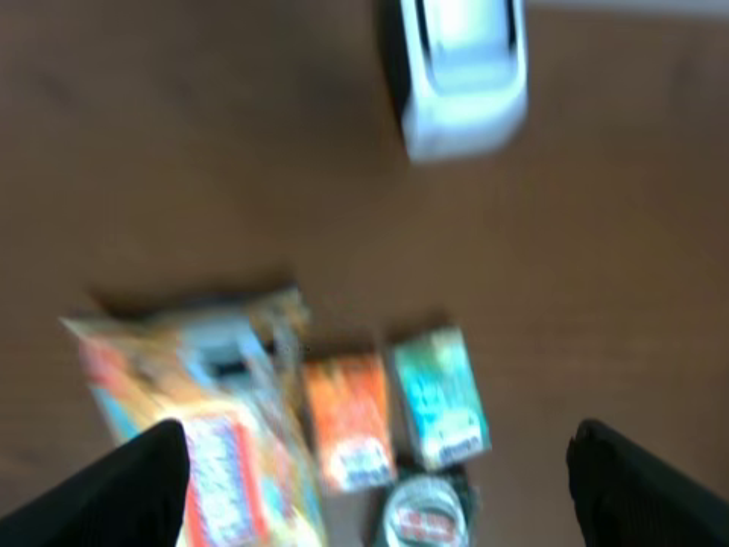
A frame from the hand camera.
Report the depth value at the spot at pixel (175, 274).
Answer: 34.1cm
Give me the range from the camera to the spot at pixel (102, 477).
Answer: 7.4cm
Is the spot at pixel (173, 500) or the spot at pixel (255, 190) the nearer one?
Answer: The spot at pixel (173, 500)
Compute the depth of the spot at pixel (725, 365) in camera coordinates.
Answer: 42.0cm
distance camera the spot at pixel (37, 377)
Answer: 31.4cm
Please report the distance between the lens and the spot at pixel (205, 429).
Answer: 30.0cm
